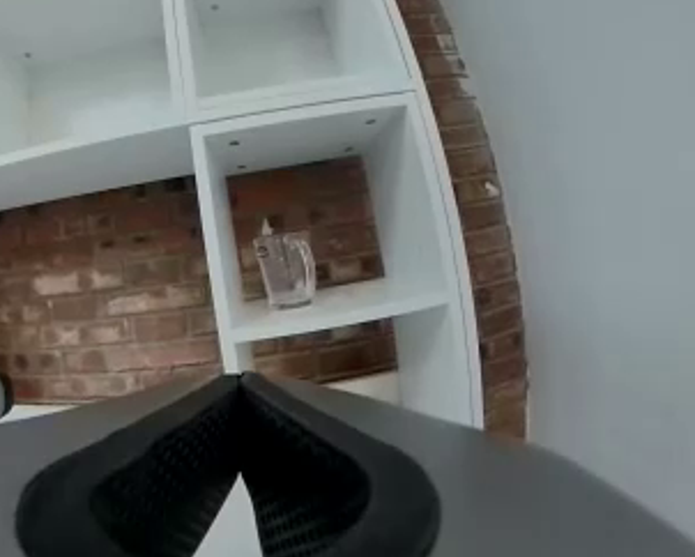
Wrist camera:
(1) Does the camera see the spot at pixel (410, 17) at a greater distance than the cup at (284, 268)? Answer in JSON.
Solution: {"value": true}
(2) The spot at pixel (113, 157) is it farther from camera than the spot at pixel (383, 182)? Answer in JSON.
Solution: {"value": false}
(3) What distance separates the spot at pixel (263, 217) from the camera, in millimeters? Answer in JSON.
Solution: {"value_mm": 666}
